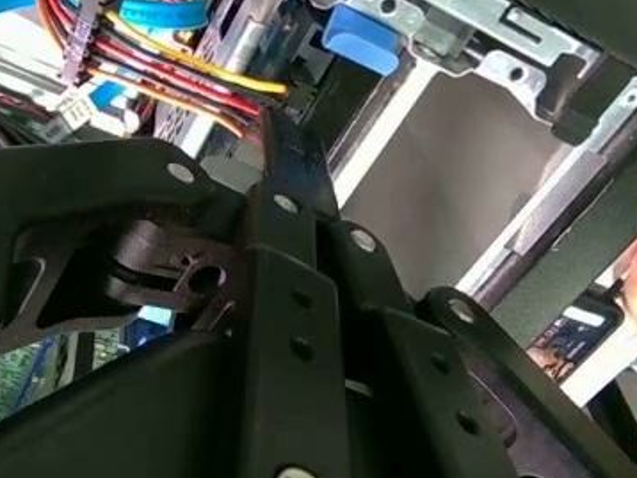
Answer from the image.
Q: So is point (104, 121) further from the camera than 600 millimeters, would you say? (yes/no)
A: No.
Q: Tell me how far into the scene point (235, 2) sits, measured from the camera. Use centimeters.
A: ~19.4 centimeters.
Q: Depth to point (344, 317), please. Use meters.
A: ~0.113 meters.
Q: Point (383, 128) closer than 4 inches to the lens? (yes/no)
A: No.
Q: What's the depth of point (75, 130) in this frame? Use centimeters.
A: ~26.6 centimeters.
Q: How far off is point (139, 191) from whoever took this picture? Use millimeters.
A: ~100 millimeters.
